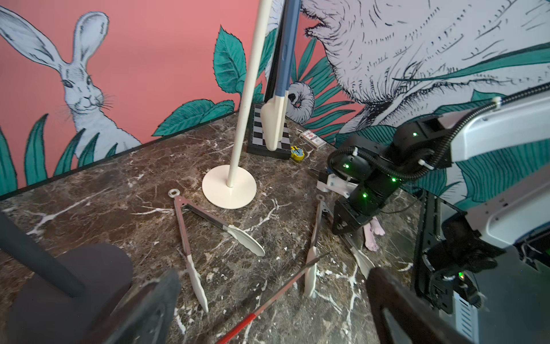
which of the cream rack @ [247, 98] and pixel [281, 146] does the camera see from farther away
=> pixel [281, 146]
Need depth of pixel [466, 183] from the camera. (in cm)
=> approximately 62.7 centimeters
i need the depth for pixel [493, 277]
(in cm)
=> approximately 49.5 centimeters
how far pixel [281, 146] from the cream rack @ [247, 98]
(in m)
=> approximately 0.300 meters
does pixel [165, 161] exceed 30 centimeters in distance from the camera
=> yes
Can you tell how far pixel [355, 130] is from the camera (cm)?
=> approximately 76.9 centimeters
